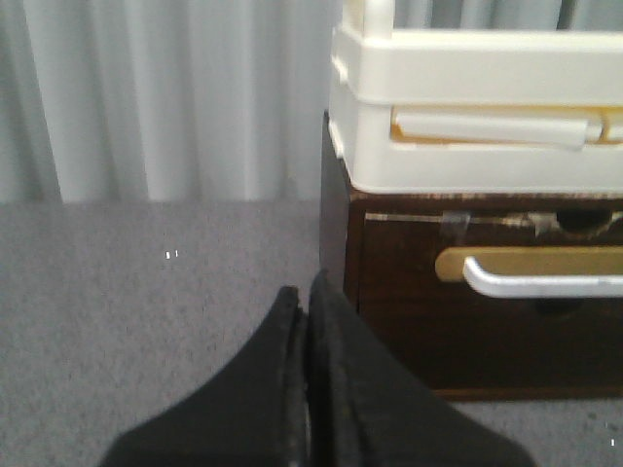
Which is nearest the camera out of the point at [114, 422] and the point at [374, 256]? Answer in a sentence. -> The point at [374, 256] is nearer the lens.
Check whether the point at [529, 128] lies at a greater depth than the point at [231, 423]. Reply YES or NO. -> YES
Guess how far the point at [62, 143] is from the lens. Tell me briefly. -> Close to 0.74 meters.
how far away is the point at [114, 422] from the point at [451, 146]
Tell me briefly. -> 0.36 meters
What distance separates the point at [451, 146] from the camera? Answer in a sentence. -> Its depth is about 0.32 meters.
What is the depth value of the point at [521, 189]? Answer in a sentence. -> The depth is 0.33 meters.
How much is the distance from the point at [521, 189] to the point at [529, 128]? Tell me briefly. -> About 0.04 meters, straight-line.
